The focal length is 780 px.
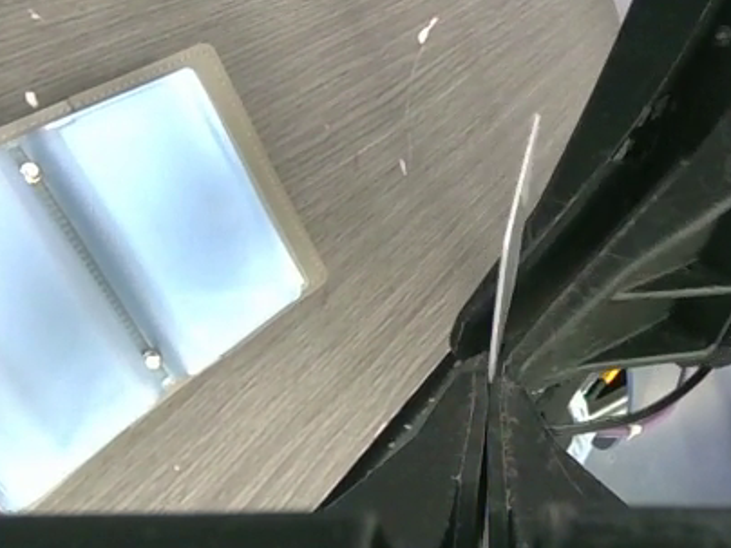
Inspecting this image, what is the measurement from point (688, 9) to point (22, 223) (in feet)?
0.67

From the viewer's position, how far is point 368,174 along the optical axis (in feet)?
1.29

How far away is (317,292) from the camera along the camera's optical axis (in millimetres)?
358

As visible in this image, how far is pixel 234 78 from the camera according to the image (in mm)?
341

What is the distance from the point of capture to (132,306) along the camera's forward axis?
281mm

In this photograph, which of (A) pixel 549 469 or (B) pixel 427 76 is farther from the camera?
(B) pixel 427 76

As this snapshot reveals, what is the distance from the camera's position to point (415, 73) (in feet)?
1.42

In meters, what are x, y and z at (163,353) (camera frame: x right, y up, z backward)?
(-0.069, -0.028, -0.287)

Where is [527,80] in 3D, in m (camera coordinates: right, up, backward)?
(0.111, 0.131, -0.522)

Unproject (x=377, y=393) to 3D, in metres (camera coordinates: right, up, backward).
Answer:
(0.007, -0.057, -0.377)

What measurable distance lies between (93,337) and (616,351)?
0.17 meters

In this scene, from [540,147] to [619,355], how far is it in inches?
13.43

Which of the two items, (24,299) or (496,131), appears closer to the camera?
(24,299)

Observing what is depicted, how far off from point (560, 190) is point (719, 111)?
44 millimetres

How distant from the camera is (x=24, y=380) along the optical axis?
254 mm

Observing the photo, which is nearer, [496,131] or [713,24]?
[713,24]

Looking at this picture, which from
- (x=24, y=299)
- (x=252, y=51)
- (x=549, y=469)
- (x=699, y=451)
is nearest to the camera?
(x=549, y=469)

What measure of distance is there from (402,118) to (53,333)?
22.0 cm

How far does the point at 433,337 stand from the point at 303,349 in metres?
0.09

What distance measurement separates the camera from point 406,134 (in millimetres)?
419

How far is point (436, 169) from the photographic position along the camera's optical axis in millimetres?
436

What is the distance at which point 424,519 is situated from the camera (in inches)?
3.11

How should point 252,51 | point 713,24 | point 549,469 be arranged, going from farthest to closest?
1. point 252,51
2. point 713,24
3. point 549,469
